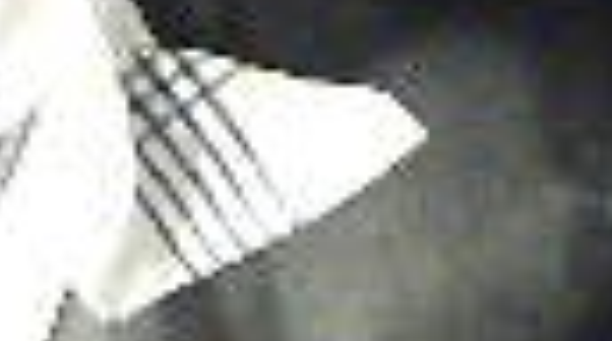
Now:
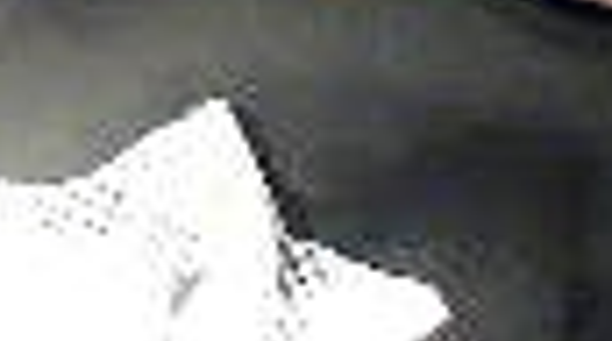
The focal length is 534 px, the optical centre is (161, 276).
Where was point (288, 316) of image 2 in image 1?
[169, 166]
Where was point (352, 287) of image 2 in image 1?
[263, 108]
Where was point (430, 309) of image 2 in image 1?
[390, 126]
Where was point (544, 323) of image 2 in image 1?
[552, 134]
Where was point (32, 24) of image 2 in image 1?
out of view
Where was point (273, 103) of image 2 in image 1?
out of view
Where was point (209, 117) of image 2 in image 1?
out of view
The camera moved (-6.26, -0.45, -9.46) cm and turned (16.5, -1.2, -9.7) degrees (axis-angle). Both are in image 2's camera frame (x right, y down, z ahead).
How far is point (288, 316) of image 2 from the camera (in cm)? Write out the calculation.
In image 1: (169, 166)
Lens distortion: small
Corrected for the turn = (169, 166) rotated by (-16.5, 1.2, 9.7) degrees = (185, 324)
Disparity in x = 185 − 288 = -103 px
Pixels from centre = 185 − 161 = 24 px
Depth = (focal length × move right − pixels from centre × move ahead) / disparity = (534 × (-6.26) − 24 × (-9.46)) / (-103) = (-3342.84 − (-227.04)) / (-103) = -3115.8 / (-103) = 30.3 cm
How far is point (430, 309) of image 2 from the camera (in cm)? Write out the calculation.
In image 1: (390, 126)
Lens distortion: too large to triangulate
Depth by eye ≈ 29.9 cm
